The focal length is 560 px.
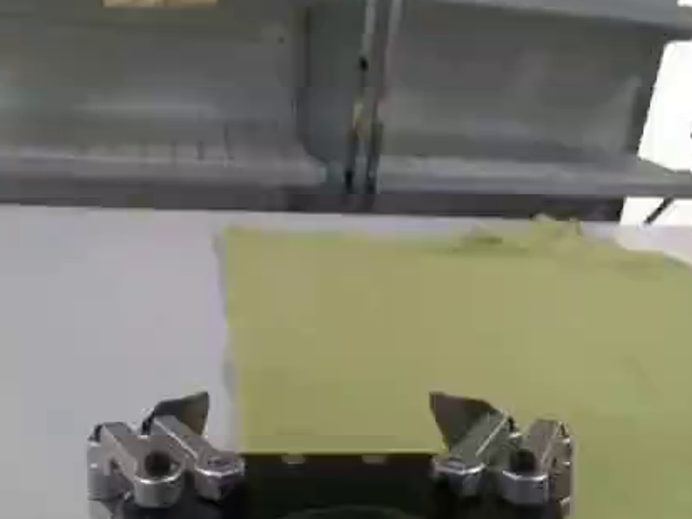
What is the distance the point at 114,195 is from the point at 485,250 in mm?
1043

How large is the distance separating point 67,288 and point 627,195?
127.5cm

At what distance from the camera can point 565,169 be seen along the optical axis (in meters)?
1.369

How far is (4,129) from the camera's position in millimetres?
1089

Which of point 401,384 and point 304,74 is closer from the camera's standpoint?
point 401,384

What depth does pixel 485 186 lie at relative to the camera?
123.2 centimetres

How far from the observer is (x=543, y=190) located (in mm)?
1273

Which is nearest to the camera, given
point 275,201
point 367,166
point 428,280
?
point 428,280

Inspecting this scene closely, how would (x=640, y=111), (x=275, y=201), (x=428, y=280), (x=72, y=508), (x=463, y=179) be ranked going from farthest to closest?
(x=640, y=111)
(x=275, y=201)
(x=463, y=179)
(x=428, y=280)
(x=72, y=508)

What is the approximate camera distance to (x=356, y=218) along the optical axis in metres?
0.661

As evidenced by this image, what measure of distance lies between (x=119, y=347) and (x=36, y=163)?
2.540 ft

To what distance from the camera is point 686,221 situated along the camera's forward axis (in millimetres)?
1897

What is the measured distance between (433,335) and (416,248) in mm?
181

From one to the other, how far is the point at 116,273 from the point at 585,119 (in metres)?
1.542

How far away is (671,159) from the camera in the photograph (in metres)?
1.766

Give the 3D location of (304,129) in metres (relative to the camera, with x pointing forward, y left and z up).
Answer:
(1.319, 0.103, 0.309)

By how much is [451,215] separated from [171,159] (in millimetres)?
857

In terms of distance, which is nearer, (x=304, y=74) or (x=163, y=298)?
(x=163, y=298)

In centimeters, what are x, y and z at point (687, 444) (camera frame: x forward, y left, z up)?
(34.8, -20.2, -11.1)

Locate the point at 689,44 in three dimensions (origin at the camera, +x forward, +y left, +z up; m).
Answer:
(1.628, -0.940, 0.593)

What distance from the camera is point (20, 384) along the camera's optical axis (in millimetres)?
302

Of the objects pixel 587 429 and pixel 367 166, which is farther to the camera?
pixel 367 166

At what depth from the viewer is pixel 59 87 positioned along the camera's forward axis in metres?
1.252
